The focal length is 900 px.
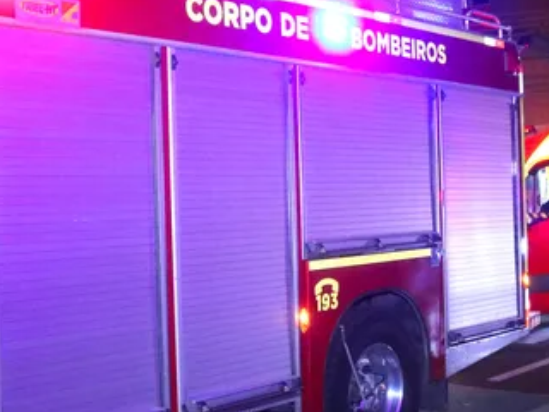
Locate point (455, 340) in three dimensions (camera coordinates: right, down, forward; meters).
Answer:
(1.33, 0.99, 6.60)

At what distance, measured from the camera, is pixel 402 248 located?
19.9 feet

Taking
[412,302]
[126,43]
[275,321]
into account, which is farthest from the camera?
[412,302]

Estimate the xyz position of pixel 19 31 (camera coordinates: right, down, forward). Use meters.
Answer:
(-1.12, -0.77, 3.99)

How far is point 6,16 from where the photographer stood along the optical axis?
392 centimetres

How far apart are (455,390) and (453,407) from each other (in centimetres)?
80

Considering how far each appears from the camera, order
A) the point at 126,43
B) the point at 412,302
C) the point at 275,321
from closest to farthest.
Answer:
the point at 126,43 → the point at 275,321 → the point at 412,302

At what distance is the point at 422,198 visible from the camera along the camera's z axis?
6.34m

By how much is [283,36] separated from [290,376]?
6.58ft

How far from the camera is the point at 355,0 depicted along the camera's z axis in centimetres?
588

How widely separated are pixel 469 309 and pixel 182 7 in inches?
133

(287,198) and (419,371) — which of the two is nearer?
(287,198)

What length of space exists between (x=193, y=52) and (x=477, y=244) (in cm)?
313

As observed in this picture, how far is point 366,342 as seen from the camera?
5851 mm

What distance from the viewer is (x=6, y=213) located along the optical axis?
3910 mm

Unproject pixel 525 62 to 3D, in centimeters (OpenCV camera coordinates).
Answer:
(822, -468, 2923)

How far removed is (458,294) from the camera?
668cm

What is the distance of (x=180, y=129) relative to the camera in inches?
184

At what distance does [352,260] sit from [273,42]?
146cm

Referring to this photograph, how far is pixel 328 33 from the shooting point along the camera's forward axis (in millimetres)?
5659

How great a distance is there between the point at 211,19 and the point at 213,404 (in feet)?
6.76

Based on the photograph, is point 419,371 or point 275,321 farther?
point 419,371

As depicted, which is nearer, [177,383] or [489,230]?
[177,383]
